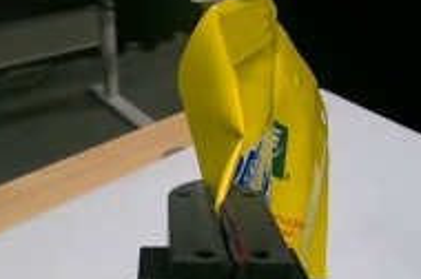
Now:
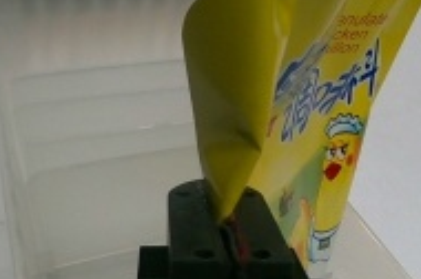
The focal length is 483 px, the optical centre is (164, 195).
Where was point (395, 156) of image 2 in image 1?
out of view
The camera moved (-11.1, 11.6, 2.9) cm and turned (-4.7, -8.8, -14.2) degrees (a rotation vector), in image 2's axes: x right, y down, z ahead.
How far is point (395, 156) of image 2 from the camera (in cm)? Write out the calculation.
Same point in image 1: out of view, so can't triangulate
Estimated depth ≈ 32.6 cm
